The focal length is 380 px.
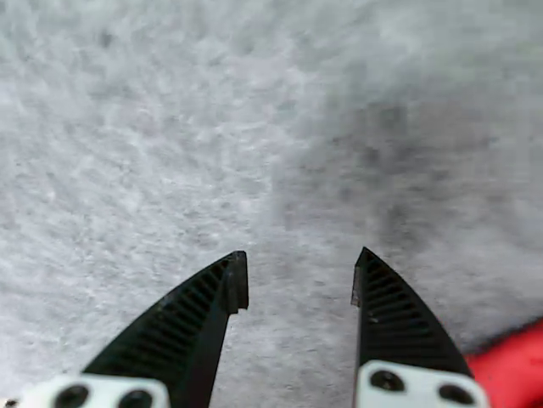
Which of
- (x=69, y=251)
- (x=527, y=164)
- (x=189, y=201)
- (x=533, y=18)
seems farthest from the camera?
(x=69, y=251)

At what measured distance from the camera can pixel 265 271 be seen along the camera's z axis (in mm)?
148

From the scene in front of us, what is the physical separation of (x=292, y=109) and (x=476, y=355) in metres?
0.132

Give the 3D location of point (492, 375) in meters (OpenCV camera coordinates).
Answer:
(0.091, 0.069, 0.152)

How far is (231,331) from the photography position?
0.582ft

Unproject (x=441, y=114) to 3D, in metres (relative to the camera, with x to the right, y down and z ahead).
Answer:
(0.047, -0.023, 0.102)

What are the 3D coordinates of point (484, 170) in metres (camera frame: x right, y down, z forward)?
(0.063, -0.008, 0.110)

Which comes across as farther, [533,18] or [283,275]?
[283,275]

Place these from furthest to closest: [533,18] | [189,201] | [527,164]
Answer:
1. [189,201]
2. [527,164]
3. [533,18]

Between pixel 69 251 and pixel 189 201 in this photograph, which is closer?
pixel 189 201

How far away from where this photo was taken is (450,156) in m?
0.109

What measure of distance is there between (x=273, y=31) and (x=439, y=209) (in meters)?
0.073

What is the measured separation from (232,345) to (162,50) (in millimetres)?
138

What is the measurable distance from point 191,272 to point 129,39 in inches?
3.51

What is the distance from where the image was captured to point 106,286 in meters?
0.168

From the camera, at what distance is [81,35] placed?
0.329 feet

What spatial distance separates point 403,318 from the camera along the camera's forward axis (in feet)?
0.303

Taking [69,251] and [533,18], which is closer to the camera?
[533,18]

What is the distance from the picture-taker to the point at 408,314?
0.094 meters

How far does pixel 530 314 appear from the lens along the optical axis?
0.473ft

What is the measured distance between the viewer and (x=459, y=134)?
10.5 cm

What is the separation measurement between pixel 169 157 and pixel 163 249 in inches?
1.71

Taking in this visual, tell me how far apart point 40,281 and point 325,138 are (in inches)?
5.54
